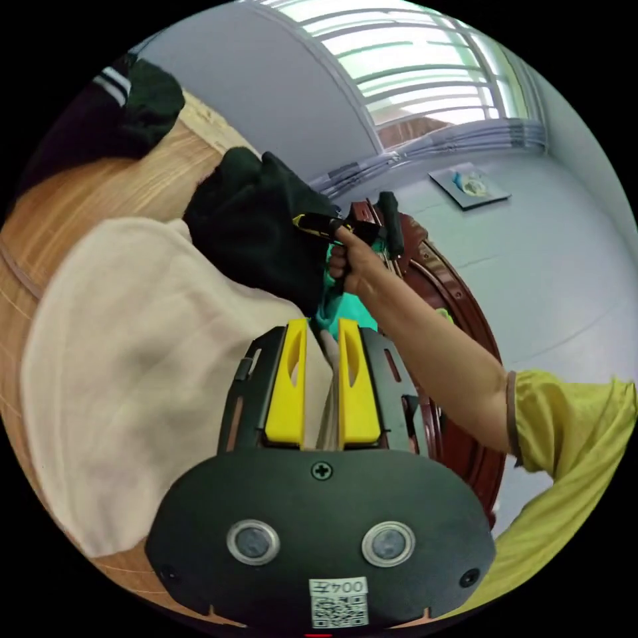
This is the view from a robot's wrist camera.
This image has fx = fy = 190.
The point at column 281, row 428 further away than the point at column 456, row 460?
no
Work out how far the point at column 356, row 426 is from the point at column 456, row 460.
21.7 in
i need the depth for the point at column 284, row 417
2.6 in
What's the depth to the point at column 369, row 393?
3.0 in
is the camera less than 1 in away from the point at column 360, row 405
no
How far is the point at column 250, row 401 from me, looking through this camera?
2.8 in
